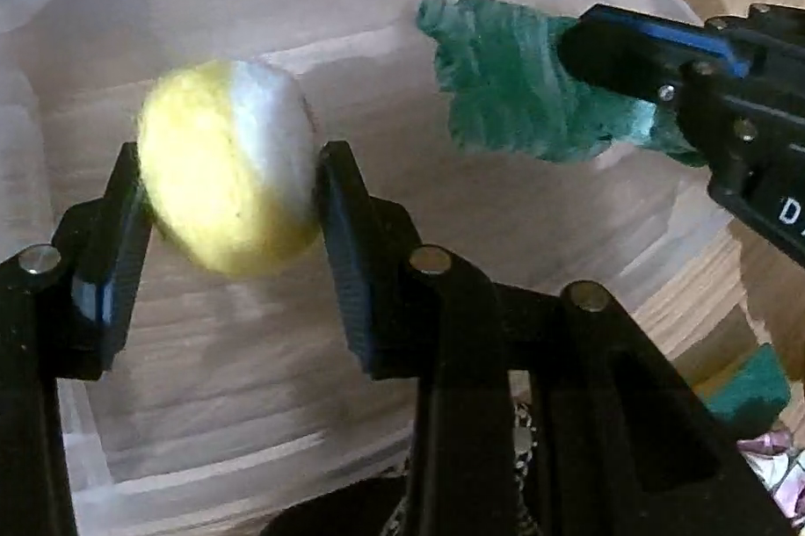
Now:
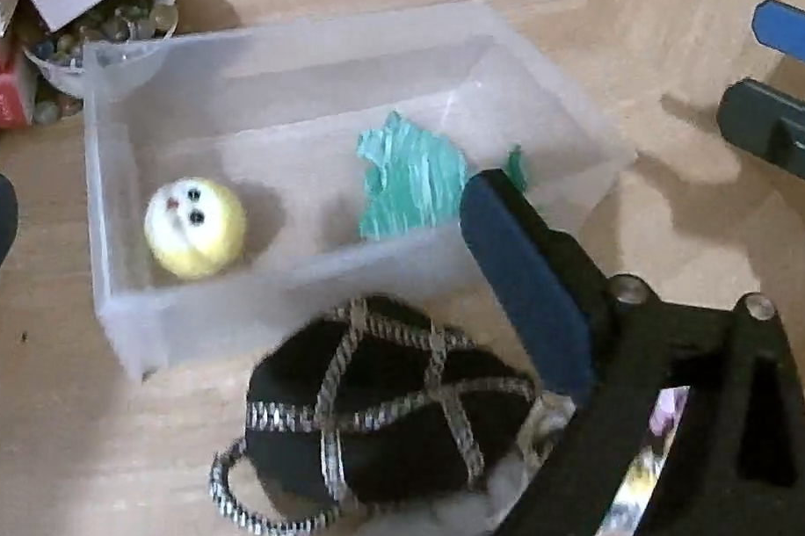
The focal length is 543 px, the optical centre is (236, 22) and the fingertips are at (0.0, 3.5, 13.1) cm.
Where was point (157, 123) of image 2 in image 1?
[76, 58]
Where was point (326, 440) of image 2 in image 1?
out of view
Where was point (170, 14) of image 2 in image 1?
out of view
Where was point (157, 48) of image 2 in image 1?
out of view
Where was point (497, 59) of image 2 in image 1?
out of view
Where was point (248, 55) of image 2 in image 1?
out of view
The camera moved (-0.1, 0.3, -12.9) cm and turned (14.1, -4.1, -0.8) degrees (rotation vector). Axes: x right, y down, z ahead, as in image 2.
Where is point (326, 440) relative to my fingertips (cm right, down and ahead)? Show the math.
Same point in image 1: out of view, so can't triangulate
Depth ~ 14.4 cm
Right of the camera ~ 3.1 cm
Down from the camera ~ 14.4 cm
From the fingertips = (right, down, depth) - fingertips = (3.1, 14.4, 14.4) - (0.0, 3.5, 13.1) = (3.1, 10.9, 1.3) cm
Between the fingers? no
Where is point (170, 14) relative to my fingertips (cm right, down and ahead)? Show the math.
Same point in image 1: out of view, so can't triangulate
Depth ~ 35.5 cm
Right of the camera = (x - centre x) * depth / focal length = (170 - 236) * 35.5 / 543 = -4.3 cm
Down from the camera = (y - centre y) * depth / focal length = (14 - 22) * 35.5 / 543 = -0.5 cm
From the fingertips = (right, down, depth) - fingertips = (-4.3, -0.5, 35.5) - (0.0, 3.5, 13.1) = (-4.3, -4.0, 22.4) cm
Between the fingers? no
